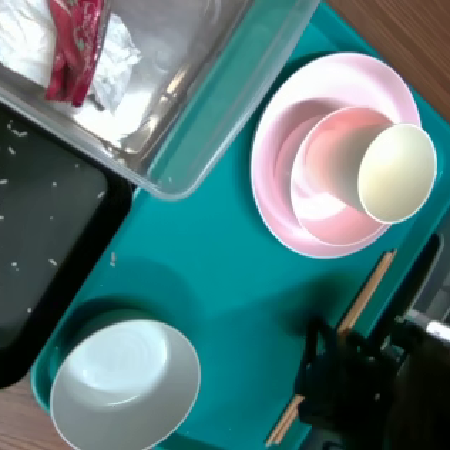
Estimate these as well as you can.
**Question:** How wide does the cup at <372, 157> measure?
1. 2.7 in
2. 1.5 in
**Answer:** 1

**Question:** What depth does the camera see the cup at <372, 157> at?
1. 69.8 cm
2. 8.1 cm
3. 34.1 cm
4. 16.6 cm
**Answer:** 3

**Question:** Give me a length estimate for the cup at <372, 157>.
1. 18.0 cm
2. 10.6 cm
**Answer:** 2

